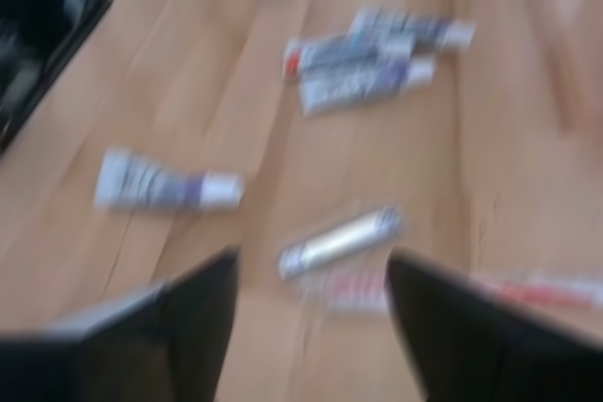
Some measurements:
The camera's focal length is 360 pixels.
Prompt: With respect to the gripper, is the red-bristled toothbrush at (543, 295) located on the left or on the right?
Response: right

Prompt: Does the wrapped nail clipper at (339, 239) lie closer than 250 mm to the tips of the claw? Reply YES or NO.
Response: YES

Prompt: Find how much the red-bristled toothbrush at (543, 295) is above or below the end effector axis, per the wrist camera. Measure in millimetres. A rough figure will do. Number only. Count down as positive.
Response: 63

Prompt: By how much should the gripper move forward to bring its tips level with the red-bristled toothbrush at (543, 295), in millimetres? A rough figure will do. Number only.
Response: 75

